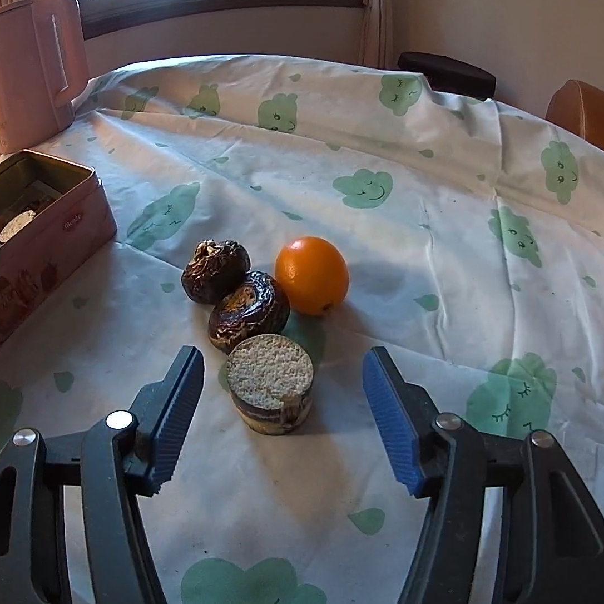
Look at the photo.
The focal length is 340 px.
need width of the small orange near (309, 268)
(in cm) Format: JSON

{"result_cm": 3.2}

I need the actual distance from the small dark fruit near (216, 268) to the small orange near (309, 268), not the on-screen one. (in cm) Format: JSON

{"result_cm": 4.3}

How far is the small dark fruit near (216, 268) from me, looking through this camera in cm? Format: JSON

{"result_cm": 15.6}

